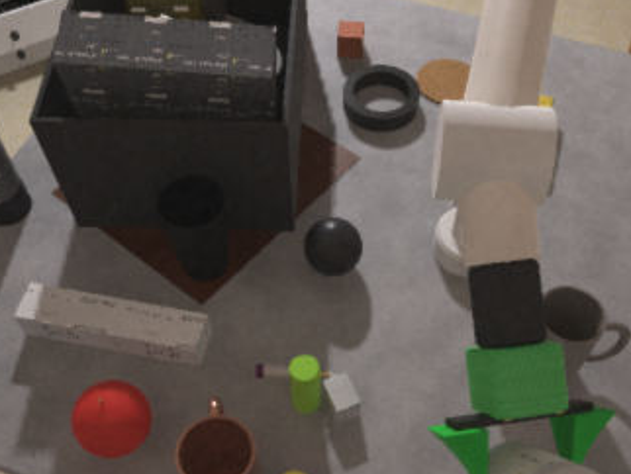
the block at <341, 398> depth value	72.2 centimeters.
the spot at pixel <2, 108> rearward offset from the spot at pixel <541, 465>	198.4 centimeters.
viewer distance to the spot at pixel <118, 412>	67.8 centimeters.
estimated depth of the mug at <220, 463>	71.0 centimeters.
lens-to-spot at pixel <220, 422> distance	64.3 centimeters.
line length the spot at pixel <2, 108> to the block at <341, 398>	203.6 centimeters.
